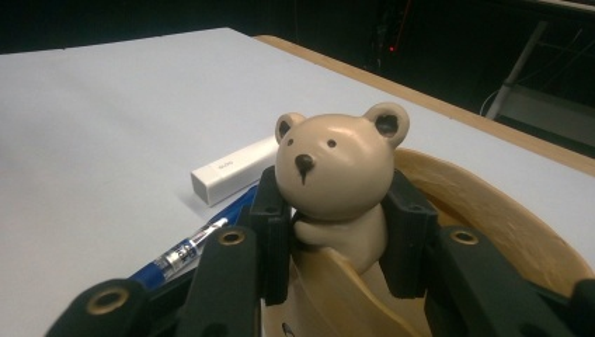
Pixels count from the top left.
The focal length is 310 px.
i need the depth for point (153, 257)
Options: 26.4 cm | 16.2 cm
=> 16.2 cm
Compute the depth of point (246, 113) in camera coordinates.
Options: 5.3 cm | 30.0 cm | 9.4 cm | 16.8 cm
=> 30.0 cm
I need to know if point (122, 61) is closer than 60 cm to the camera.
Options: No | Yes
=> Yes
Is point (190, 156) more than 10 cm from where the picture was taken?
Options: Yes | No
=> Yes
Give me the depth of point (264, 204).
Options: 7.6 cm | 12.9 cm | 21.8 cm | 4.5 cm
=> 7.6 cm
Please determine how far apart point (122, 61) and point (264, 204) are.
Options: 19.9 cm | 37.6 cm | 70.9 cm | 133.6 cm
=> 37.6 cm
